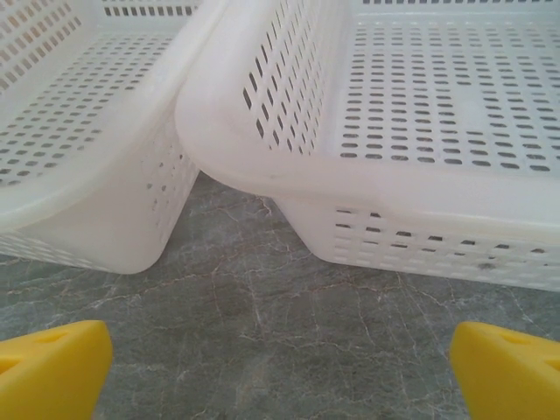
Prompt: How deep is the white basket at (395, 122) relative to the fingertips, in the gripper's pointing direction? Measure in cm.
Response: Approximately 17.2 cm.

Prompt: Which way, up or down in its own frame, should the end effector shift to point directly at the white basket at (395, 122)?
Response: Up.

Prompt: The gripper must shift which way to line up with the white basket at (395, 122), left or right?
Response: Right.

